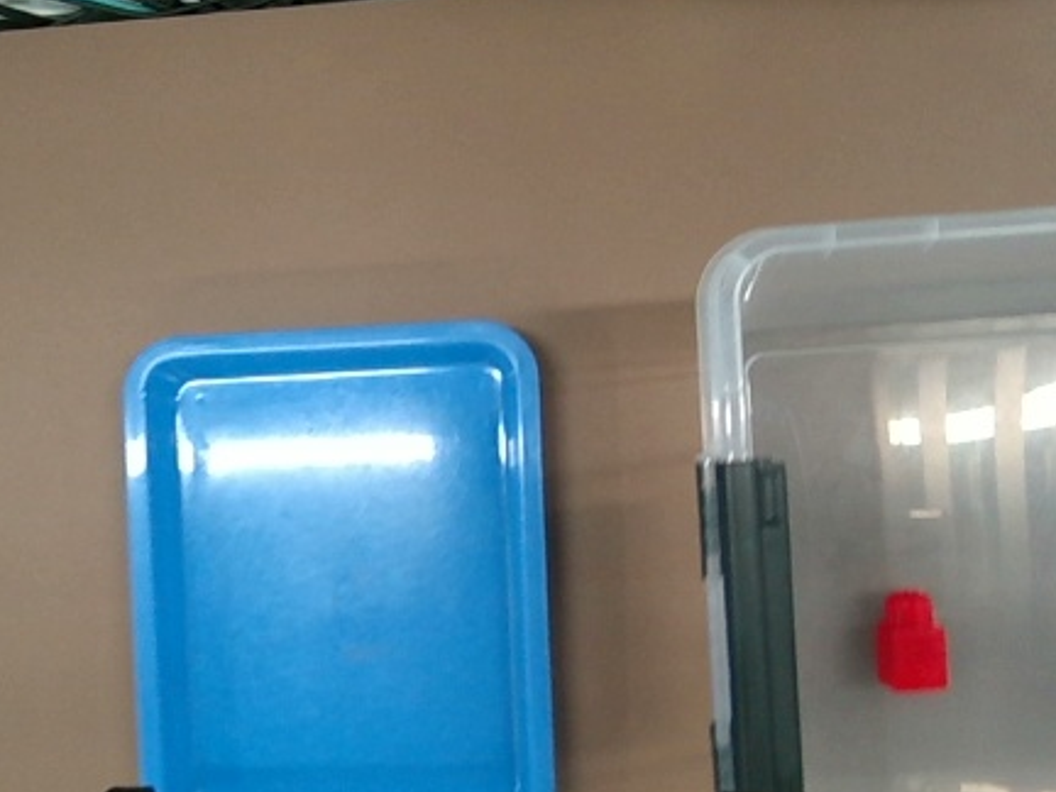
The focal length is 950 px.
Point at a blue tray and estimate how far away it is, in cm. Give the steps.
Pixel: (338, 578)
Endpoints: (135, 603), (545, 587)
Size in pixels = √((545 - 135)² + (603 - 587)²) = 410 px
Actual size ≈ 26.3 cm
Distance from the camera = focal length · actual size / size in pixels = 950 · 26.3 / 410 = 60.9 cm
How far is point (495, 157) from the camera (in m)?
0.603
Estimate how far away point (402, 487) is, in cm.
61.3
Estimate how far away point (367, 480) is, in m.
0.615
